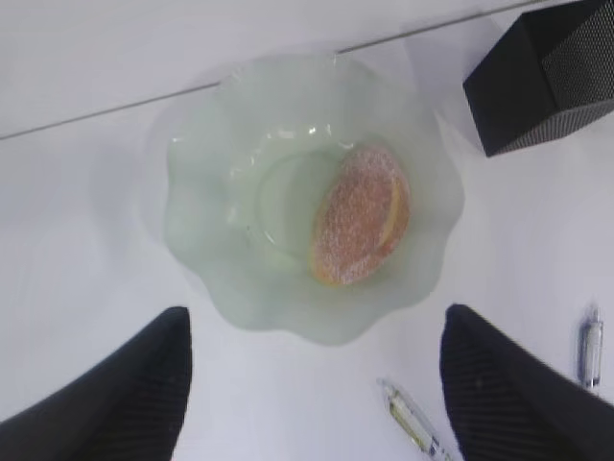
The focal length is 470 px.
Moving straight along its axis, the tool tip reaches the level of the bread after 8.2 inches.
